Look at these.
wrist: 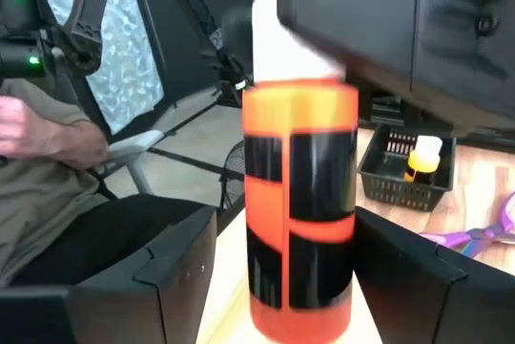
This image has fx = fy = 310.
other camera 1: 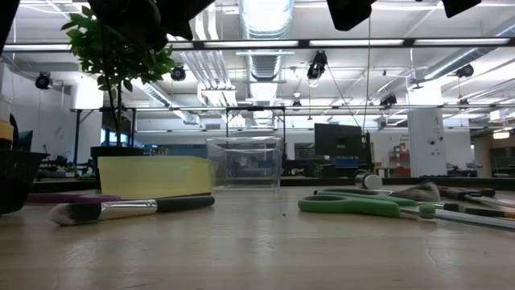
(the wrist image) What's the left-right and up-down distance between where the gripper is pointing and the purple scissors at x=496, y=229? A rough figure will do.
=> Shift 11 inches to the right and 5 inches down.
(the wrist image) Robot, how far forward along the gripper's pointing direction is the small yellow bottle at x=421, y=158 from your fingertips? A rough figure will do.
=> Roughly 10 inches ahead of the tips.
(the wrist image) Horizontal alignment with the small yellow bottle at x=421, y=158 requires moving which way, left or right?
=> Right, as far as I can tell.
